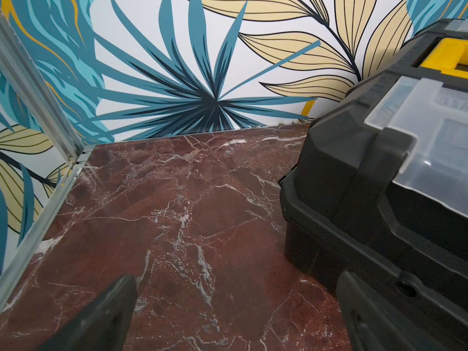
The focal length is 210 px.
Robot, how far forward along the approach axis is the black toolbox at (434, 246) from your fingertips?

2.4 cm

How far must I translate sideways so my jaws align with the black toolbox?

Right by 11.2 cm

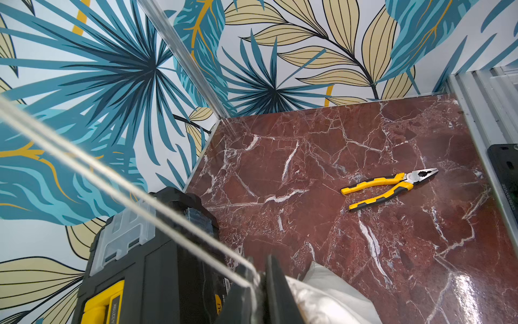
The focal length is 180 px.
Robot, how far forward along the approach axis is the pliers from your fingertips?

24.1 cm

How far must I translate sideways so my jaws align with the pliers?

Right by 29.1 cm

